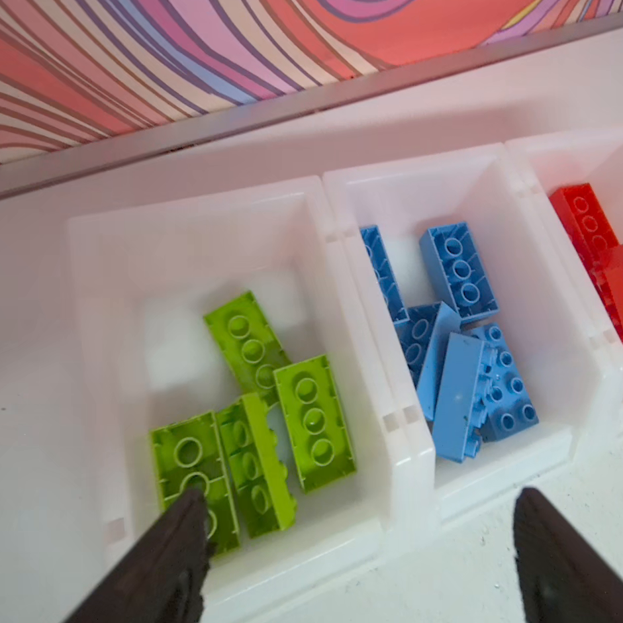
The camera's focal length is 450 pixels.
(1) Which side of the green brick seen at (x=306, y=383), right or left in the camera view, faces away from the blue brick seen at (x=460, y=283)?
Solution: left
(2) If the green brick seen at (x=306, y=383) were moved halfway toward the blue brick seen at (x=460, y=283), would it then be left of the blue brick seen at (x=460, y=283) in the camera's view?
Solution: yes
